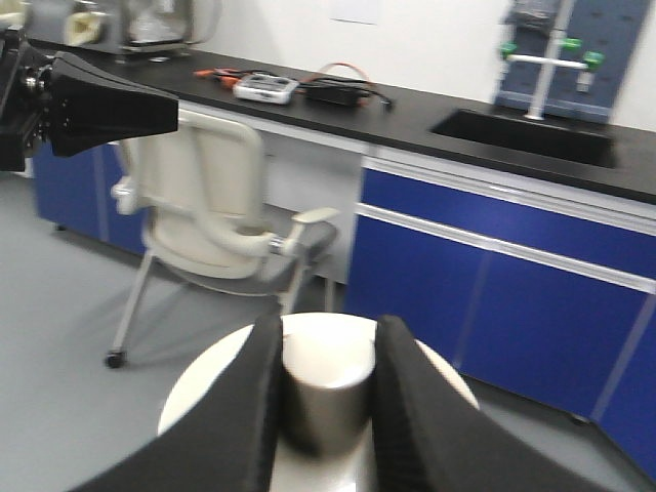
[request] How far does the camera sit from the cream wheeled chair located at <210, 210>? Give it in centimetres. Digits only.
[reply] 116
[request] Need the closer of the spot at <475, 453> and the spot at <603, 118> to the camera.
[reply] spot at <475, 453>
[request] Which is closer to where the photo was taken from, the spot at <498, 237> or the sink located at <523, 138>?
[reply] spot at <498, 237>
[request] If you stretched a string from the cream wheeled chair located at <210, 210> straight to the spot at <52, 317>, how long would it be? Give it in centimetres. Digits only.
[reply] 94
[request] camera to the spot at <52, 317> longer than camera to the spot at <554, 163>? Write 1 for yes and 0 for no.
[reply] 1
